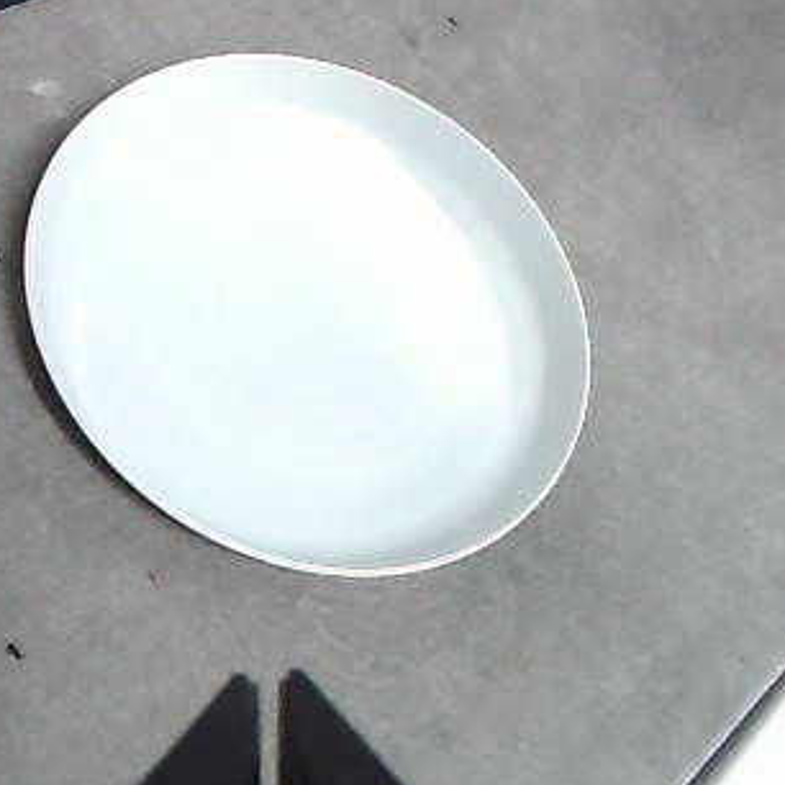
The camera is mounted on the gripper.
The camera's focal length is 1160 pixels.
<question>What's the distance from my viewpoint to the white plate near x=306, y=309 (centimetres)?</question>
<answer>38.0 centimetres</answer>
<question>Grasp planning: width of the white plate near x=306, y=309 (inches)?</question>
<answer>7.4 inches</answer>
